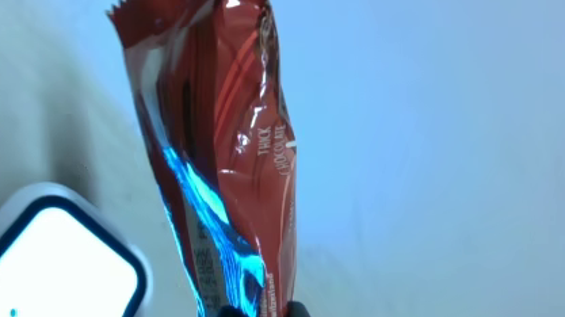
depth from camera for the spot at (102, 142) 0.218 m
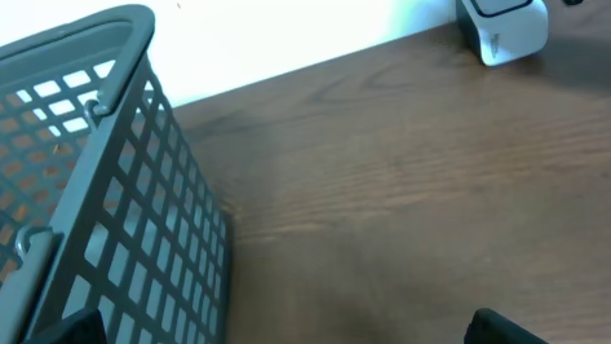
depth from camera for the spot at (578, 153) 0.461 m
